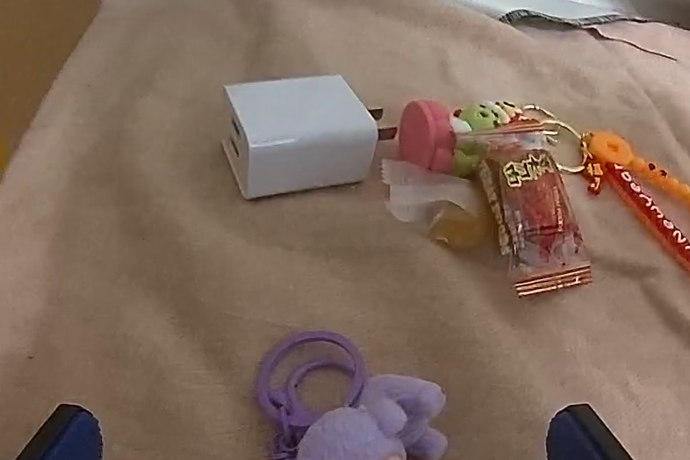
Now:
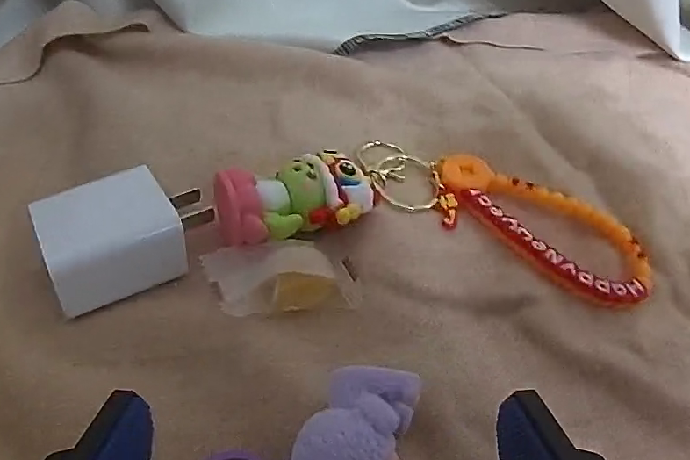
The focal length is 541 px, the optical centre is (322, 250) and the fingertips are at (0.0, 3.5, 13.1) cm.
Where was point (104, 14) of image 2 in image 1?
out of view
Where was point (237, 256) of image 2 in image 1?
[415, 175]
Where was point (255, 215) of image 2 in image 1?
[446, 145]
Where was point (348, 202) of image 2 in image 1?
[524, 150]
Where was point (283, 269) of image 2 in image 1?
[445, 198]
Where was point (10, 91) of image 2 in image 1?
out of view
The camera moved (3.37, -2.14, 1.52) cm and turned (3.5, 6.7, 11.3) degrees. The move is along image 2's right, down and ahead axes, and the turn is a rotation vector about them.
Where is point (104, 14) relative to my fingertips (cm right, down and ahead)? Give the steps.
In image 1: out of view, so can't triangulate
Depth ≈ 26.9 cm
Right of the camera ≈ -12.4 cm
Down from the camera ≈ -13.5 cm
From the fingertips = (right, down, depth) - fingertips = (-12.4, -13.5, 26.9) - (0.0, 3.5, 13.1) = (-12.4, -17.0, 13.8) cm
Between the fingers? no
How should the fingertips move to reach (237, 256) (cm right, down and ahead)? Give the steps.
In image 1: (415, 175)
Lens distortion: small
With the camera's turn undone = (415, 175) rotated by (-3.5, -6.7, -11.3) degrees = (338, 199)
Parallax in x = 338 - 237 = 101 px
Pixels from centre = 338 - 322 = 16 px
Depth = (focal length × move right - pixels from centre × move ahead) / parallax = (541 × 3.37 - 16 × 1.52) / 101 = (1823.17 - 24.32) / 101 = 1798.85 / 101 = 17.8 cm
Right of the camera = (x - centre x) × depth / focal length = (237 - 322) × 17.8 / 541 = -2.8 cm
Down from the camera = (y - centre y) × depth / focal length = (256 - 250) × 17.8 / 541 = 0.2 cm
From the fingertips = (right, down, depth) - fingertips = (-2.8, 0.2, 17.8) - (0.0, 3.5, 13.1) = (-2.8, -3.3, 4.7) cm
Between the fingers? no
